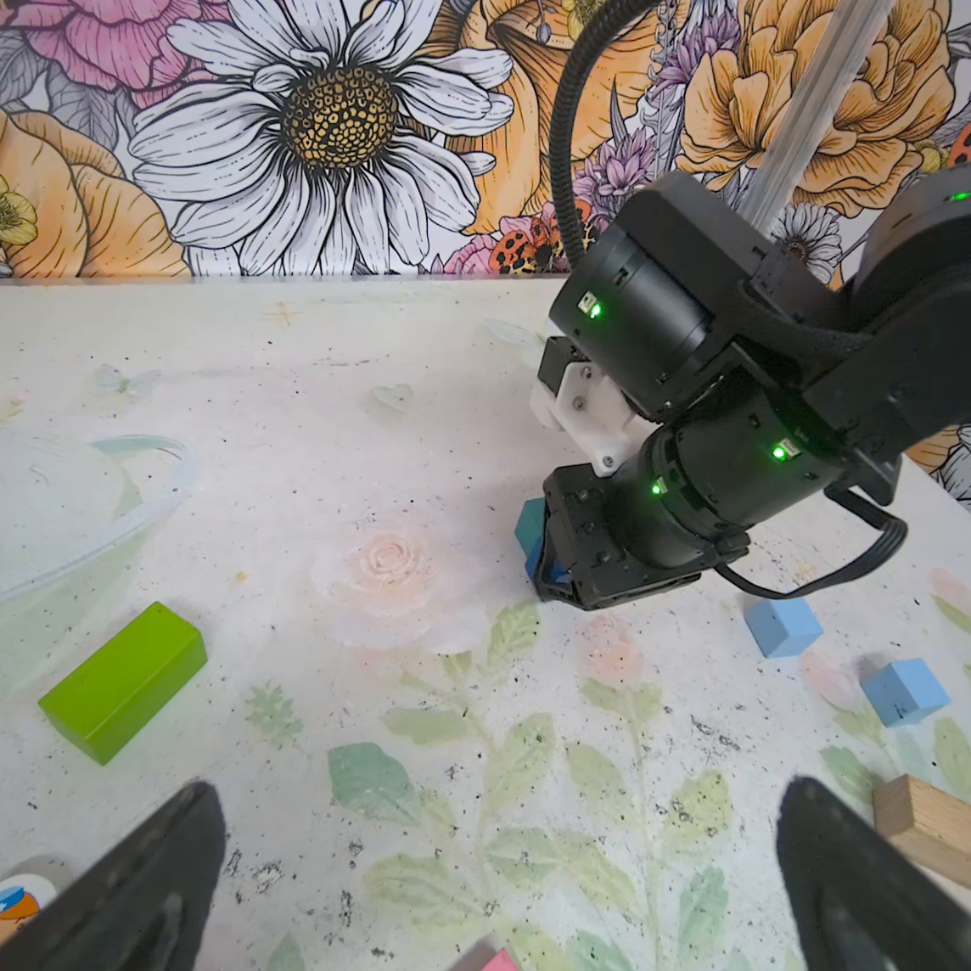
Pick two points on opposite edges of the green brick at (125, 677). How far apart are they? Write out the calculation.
Real size: about 3.7 cm
Endpoints: (98, 650), (158, 710)
Size in the image = sqrt((158 - 98)^2 + (710 - 650)^2) = 85 px
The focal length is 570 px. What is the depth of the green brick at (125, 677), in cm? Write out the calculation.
Depth = focal length * real size / size in the image = 570 * 3.7 / 85 = 24.8 cm
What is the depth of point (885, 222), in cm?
18.6
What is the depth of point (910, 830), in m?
0.308
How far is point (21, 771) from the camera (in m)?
0.254
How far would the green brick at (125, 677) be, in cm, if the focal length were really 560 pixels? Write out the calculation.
Depth = focal length * real size / size in the image = 560 * 3.7 / 85 = 24.4 cm
